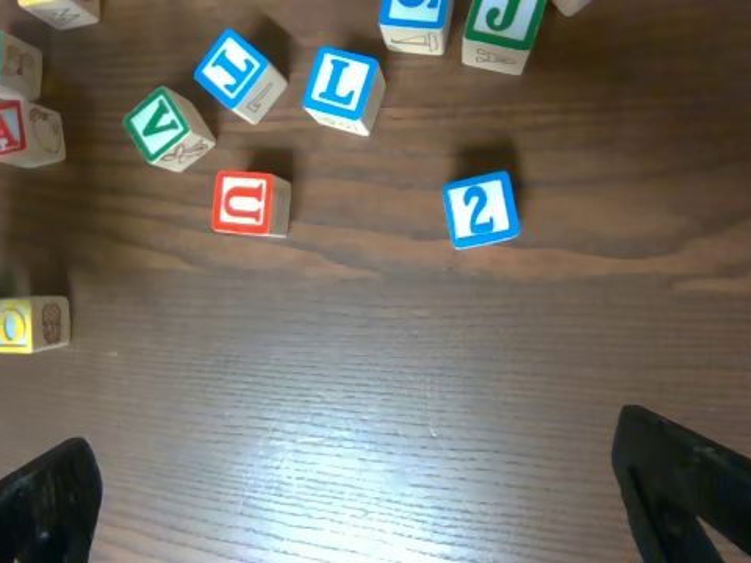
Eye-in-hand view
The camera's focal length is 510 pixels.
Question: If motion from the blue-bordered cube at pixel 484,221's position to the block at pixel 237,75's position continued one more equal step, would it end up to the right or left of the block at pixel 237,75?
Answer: left

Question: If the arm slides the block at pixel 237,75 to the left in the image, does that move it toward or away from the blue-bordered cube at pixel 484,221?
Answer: away from

